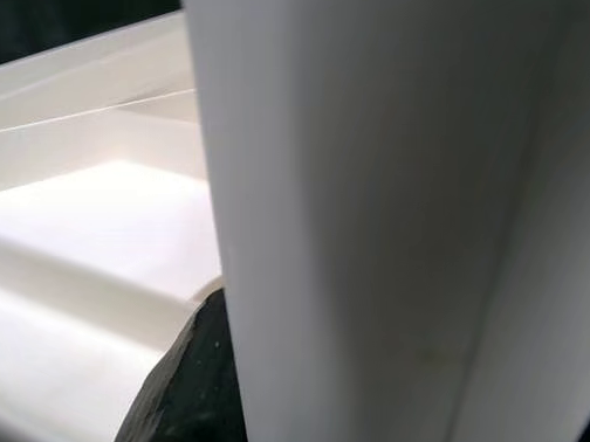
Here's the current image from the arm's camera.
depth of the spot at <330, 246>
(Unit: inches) 2.1 inches
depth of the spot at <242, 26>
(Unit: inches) 2.6 inches
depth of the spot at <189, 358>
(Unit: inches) 2.6 inches
